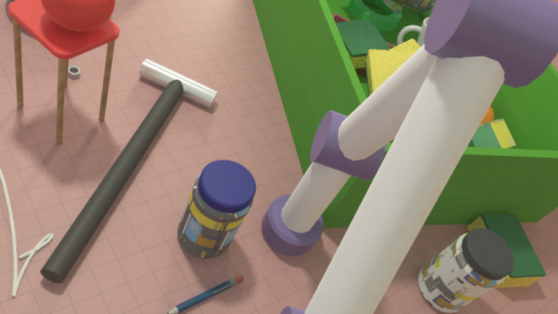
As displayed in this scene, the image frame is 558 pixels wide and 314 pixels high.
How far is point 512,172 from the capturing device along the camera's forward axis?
681 millimetres

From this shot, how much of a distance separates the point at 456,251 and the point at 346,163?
0.208 metres

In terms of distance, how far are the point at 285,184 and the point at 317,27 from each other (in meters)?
0.218

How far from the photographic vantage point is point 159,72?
731 mm

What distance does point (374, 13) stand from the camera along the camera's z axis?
102.2 cm

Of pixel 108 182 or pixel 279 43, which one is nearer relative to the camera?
pixel 108 182

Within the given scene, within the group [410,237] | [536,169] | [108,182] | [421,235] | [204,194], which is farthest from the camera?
[421,235]

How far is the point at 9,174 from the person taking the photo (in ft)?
1.932

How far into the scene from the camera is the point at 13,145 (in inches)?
24.12

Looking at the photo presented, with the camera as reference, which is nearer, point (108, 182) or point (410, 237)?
point (410, 237)

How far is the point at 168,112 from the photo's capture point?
699 mm

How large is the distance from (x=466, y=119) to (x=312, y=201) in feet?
0.938

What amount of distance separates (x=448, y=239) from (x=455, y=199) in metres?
0.080

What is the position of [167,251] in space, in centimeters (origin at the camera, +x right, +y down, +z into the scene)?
(-12.8, 10.8, 59.8)

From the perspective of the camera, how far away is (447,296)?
0.646 meters

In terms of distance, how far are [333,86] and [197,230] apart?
0.254 meters

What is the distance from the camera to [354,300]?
35.4cm

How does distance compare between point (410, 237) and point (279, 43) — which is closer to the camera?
point (410, 237)

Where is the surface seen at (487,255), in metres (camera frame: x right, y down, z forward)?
(0.243, 0.115, 0.608)

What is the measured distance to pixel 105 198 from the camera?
584 mm

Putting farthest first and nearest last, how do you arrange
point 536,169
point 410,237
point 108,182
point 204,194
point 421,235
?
point 421,235 → point 536,169 → point 108,182 → point 204,194 → point 410,237

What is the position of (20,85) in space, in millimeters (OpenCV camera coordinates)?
(-307, -85, 618)

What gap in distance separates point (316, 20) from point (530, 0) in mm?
439
